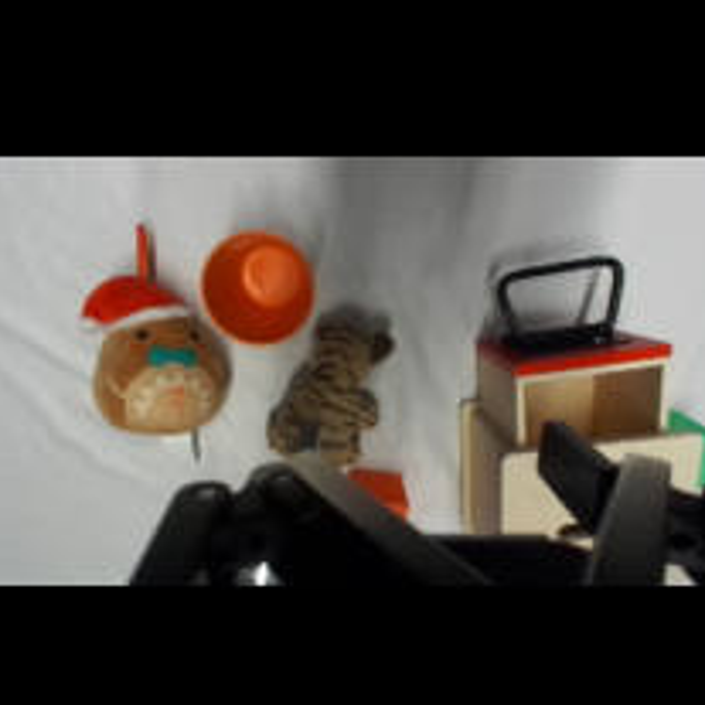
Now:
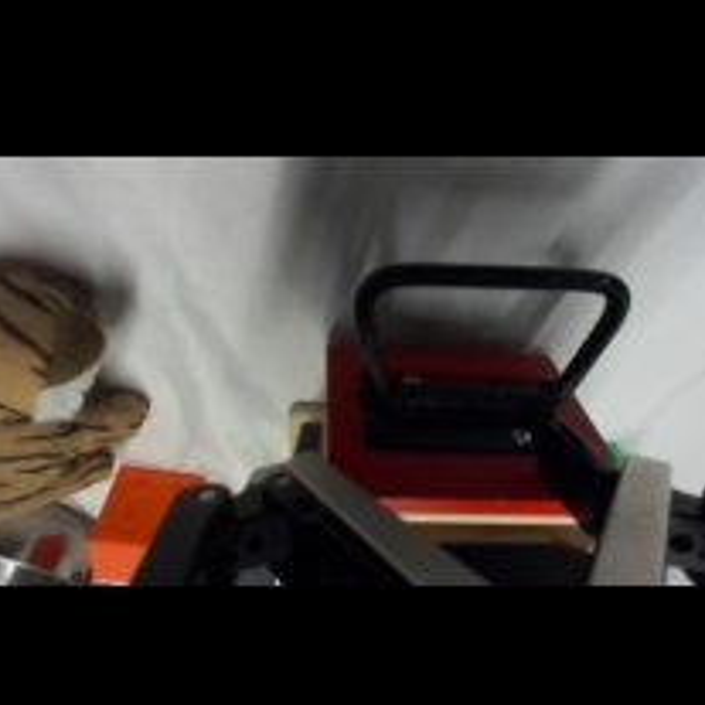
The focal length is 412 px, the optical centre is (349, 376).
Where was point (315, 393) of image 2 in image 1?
[472, 391]
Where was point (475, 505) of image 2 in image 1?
[596, 369]
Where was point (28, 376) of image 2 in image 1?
[366, 358]
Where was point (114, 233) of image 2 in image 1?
[382, 305]
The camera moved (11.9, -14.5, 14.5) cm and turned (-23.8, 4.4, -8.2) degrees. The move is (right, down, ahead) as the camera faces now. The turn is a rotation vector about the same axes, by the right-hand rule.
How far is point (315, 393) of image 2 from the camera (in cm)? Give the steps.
Match in image 1: (472, 391)
Lens distortion: small
Without the rotation = (472, 391) rotated by (23.8, -4.4, 8.2) degrees = (454, 231)
Shift in y = 231 - 393 = -162 px
Pixels from centre = 231 - 376 = -145 px
Depth = (focal length * move down - pixels from centre * move ahead) / shift = (412 * (-14.5) - (-145) * 14.5) / (-162) = (-5974 - (-2102.5)) / (-162) = -3871.5 / (-162) = 23.9 cm
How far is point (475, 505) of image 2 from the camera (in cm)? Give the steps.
Match in image 1: (596, 369)
Lens distortion: small
Without the rotation = (596, 369) rotated by (23.8, -4.4, 8.2) degrees = (583, 227)
Shift in y = 227 - 505 = -278 px
Pixels from centre = 227 - 376 = -149 px
Depth = (focal length * move down - pixels from centre * move ahead) / shift = (412 * (-14.5) - (-149) * 14.5) / (-278) = (-5974 - (-2160.5)) / (-278) = -3813.5 / (-278) = 13.7 cm
